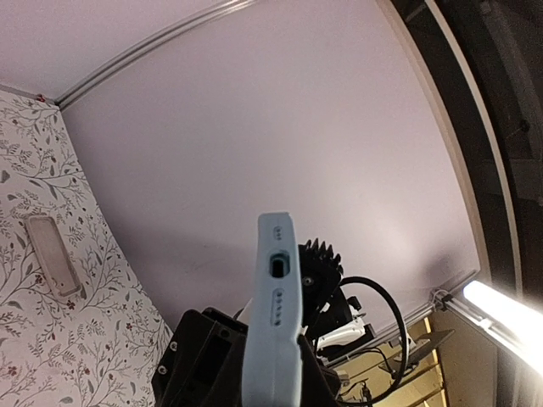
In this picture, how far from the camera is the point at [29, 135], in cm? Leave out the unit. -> 44.7
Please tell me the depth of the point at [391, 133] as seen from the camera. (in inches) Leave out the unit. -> 28.4
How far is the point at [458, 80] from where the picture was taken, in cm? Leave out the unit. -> 193.0
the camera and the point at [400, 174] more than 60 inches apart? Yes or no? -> no
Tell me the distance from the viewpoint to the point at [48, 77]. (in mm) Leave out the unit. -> 501
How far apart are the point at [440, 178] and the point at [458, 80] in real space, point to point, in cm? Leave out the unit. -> 186.2
